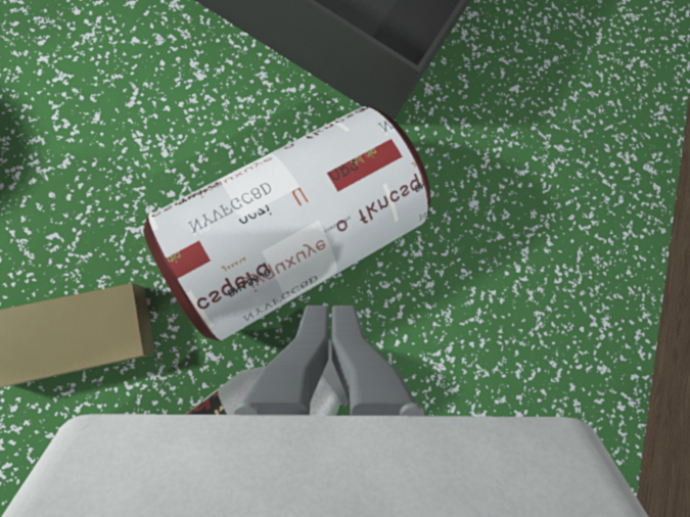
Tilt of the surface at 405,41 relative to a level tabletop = 0°
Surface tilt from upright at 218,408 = 38°
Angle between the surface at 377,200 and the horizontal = 28°
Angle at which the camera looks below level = 78°
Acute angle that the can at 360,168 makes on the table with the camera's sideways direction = 31°
